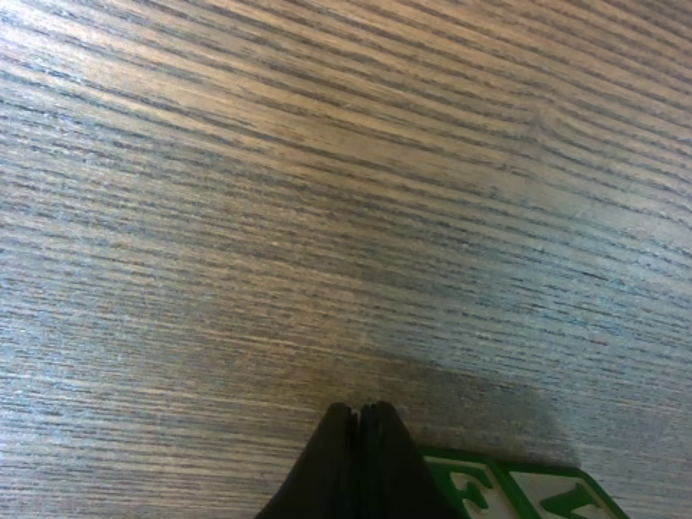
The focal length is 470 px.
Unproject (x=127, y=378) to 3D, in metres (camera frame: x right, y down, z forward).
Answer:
(-0.044, 0.024, 0.096)

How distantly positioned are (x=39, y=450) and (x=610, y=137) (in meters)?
0.136

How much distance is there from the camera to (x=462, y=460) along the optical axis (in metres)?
0.111

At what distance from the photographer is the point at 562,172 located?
98mm

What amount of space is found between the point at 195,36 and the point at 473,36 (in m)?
0.051

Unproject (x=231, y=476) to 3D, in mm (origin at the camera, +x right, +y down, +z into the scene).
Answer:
(-26, 49, 106)

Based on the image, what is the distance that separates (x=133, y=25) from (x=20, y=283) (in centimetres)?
5.0

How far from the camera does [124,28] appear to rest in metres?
0.079

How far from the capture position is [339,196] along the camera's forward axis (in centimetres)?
9.2

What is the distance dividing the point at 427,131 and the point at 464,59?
15mm

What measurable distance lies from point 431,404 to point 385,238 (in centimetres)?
4.2

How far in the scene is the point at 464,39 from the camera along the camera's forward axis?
0.088 m

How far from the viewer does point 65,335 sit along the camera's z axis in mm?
91

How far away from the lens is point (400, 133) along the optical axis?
0.091 m

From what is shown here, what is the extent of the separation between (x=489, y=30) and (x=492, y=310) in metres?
0.058

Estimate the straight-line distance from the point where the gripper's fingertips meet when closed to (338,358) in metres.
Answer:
0.015

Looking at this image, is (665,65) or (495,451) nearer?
(665,65)

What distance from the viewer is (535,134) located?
0.312ft

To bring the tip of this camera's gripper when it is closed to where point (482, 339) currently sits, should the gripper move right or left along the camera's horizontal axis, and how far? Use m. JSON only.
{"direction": "right", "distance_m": 0.028}

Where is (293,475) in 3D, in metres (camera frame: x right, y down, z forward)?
(-0.007, 0.030, 0.065)

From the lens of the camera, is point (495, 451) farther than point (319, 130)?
Yes

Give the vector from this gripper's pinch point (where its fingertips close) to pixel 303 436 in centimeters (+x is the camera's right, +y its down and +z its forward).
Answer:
(-1.2, 0.6, 1.1)

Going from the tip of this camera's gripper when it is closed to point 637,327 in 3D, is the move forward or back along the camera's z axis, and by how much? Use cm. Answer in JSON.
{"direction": "forward", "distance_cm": 1.8}

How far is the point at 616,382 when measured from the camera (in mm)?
117

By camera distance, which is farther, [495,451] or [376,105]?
[495,451]
